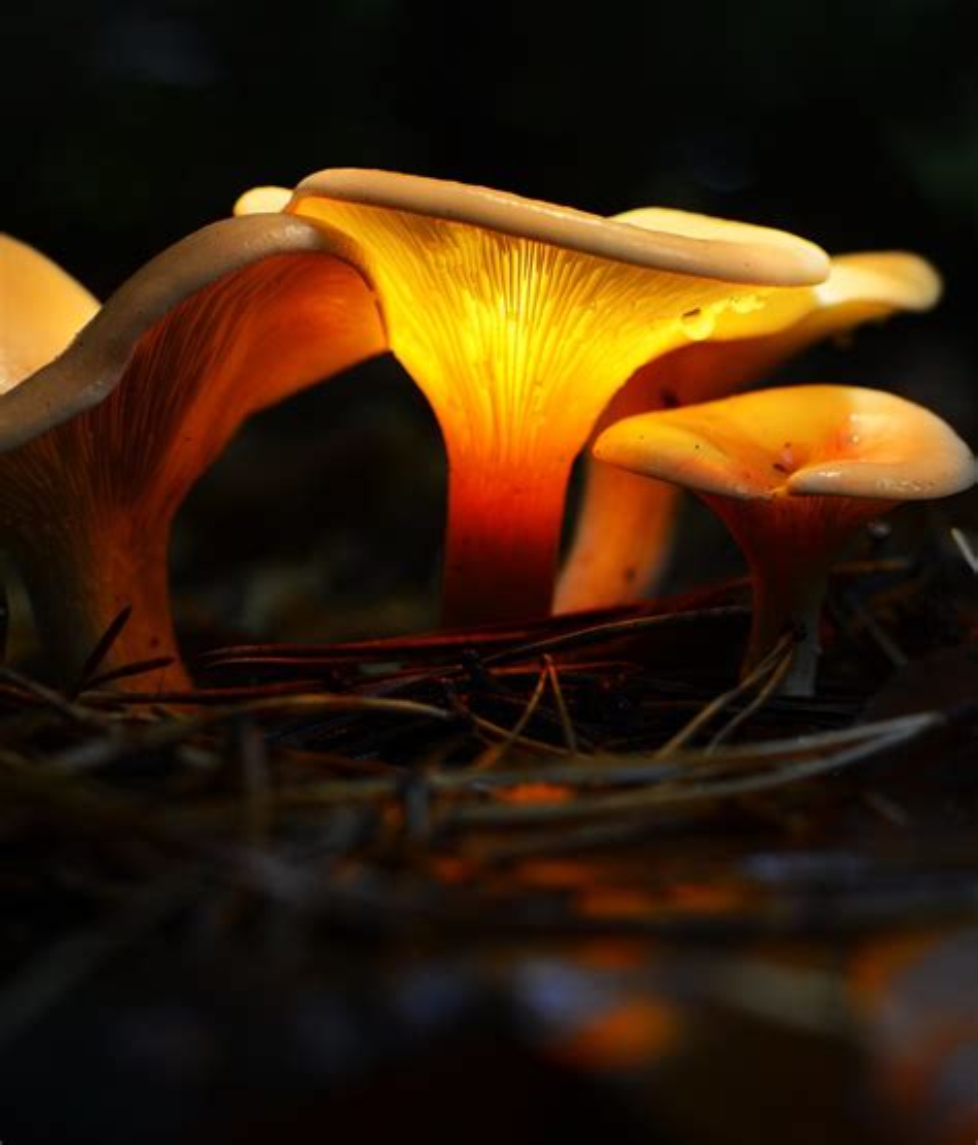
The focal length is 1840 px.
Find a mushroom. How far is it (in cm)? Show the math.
Pixel: (527, 339)
Opposite edges: (448, 619), (576, 211)
Size in pixels = √((576 - 448)² + (619 - 211)²) = 428 px
Actual size ≈ 4.2 cm
Distance = focal length × actual size / size in pixels = 1840 × 4.2 / 428 = 18.1 cm
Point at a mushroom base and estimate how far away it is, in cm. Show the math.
Pixel: (791, 568)
Opposite edges: (780, 692), (799, 496)
Size in pixels = √((799 - 780)² + (692 - 496)²) = 197 px
Actual size ≈ 1.9 cm
Distance = focal length × actual size / size in pixels = 1840 × 1.9 / 197 = 17.7 cm
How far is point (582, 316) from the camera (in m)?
0.179
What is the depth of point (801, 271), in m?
0.165
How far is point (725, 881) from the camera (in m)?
0.132
